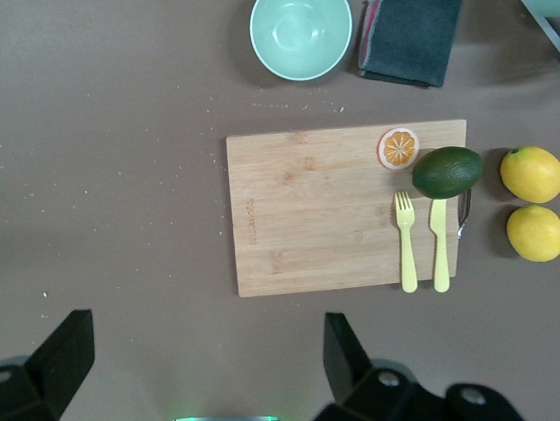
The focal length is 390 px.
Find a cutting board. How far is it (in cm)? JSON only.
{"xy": [315, 228], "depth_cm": 55.7}
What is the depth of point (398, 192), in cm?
54.8
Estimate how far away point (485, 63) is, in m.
0.524
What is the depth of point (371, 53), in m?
0.498
